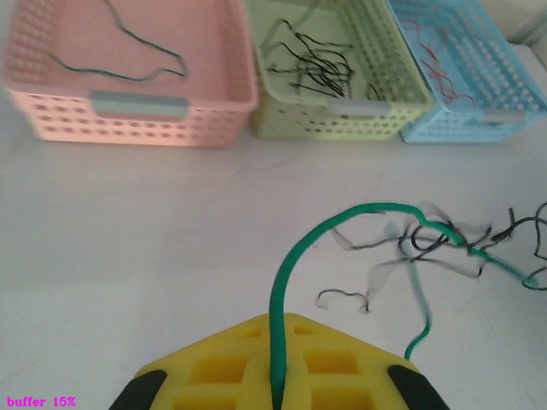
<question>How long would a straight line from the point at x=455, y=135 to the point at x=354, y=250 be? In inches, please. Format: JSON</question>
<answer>{"answer_in": 9.7}</answer>
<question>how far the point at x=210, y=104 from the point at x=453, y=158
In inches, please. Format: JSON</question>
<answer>{"answer_in": 14.7}</answer>
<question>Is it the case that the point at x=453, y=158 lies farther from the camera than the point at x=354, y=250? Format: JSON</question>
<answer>{"answer": true}</answer>
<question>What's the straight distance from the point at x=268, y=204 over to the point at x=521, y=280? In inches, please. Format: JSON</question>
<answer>{"answer_in": 13.2}</answer>
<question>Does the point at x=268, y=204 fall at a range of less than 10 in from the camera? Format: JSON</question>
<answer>{"answer": false}</answer>
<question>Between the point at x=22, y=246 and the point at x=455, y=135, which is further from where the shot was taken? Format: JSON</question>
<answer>{"answer": "point at x=455, y=135"}</answer>
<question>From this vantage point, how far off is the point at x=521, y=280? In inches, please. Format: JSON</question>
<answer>{"answer_in": 17.0}</answer>
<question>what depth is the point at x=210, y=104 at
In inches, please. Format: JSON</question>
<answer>{"answer_in": 12.1}</answer>
